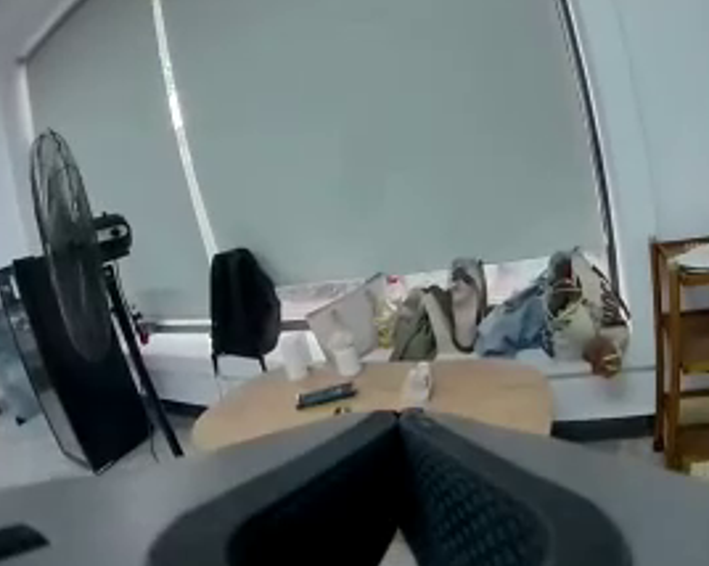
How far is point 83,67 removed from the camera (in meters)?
2.06

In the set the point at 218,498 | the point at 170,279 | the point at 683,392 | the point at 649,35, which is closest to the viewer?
the point at 218,498

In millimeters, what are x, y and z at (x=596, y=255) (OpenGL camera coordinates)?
(796, 74, -1177)

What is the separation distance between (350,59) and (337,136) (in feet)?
0.96

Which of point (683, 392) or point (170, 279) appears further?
point (170, 279)

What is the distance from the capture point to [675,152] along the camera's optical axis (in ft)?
2.64

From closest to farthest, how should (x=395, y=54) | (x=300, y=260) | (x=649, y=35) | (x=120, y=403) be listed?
(x=649, y=35) → (x=395, y=54) → (x=300, y=260) → (x=120, y=403)

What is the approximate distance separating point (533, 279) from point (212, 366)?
4.838 ft

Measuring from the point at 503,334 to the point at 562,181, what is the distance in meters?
0.53

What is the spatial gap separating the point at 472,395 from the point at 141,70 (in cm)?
215.9

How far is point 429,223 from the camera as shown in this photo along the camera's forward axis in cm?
139.9

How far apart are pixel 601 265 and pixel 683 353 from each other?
47.2cm

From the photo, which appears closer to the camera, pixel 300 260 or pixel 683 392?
pixel 683 392

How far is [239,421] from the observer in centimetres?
112.1

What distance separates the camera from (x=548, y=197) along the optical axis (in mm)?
1187

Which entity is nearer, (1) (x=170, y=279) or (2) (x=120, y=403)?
(2) (x=120, y=403)

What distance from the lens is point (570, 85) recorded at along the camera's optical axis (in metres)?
1.04

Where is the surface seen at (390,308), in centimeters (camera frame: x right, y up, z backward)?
(12.9, -9.3, -146.0)

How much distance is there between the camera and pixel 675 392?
0.76m

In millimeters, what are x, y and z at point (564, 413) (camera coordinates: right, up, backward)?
(682, -453, -1210)

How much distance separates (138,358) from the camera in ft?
4.44

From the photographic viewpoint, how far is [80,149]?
7.456ft

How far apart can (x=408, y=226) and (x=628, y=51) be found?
2.996 ft
